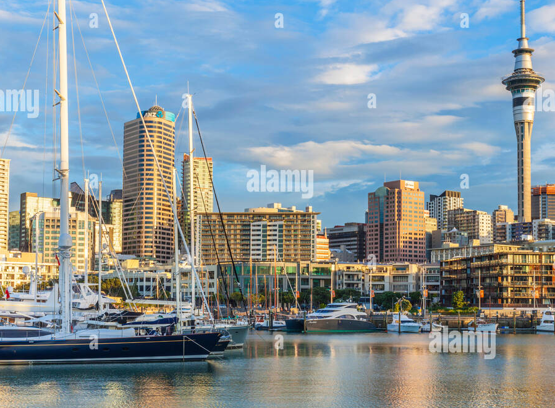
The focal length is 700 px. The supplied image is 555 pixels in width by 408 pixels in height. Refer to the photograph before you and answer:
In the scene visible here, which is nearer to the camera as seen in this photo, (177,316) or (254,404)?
(254,404)

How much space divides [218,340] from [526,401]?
2957cm

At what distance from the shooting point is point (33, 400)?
44653 millimetres

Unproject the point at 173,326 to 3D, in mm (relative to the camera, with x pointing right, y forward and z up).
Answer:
(-9746, 65862, -11438)

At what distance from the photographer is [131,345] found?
200 ft

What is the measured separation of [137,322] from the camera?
7000 centimetres

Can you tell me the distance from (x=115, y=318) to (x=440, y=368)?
32.4m

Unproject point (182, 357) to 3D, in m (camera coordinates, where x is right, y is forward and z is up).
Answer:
(-8.64, 63.65, -13.85)

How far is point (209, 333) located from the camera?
215 feet

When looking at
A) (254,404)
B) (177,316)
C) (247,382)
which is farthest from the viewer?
(177,316)

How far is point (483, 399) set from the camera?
1888 inches

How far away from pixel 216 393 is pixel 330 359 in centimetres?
2912

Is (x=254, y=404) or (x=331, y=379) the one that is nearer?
(x=254, y=404)

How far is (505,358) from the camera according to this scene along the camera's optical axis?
7725cm

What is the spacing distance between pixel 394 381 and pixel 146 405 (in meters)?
22.4

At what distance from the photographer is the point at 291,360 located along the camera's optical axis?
72.8m

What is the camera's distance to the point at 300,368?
66.0 meters

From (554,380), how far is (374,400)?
19.9 meters

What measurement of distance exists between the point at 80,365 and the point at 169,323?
11324 millimetres

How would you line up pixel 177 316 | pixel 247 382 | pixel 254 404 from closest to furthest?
pixel 254 404 → pixel 247 382 → pixel 177 316

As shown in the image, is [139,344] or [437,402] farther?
[139,344]

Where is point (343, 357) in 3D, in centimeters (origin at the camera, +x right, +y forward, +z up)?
(742, 7843, -1709)
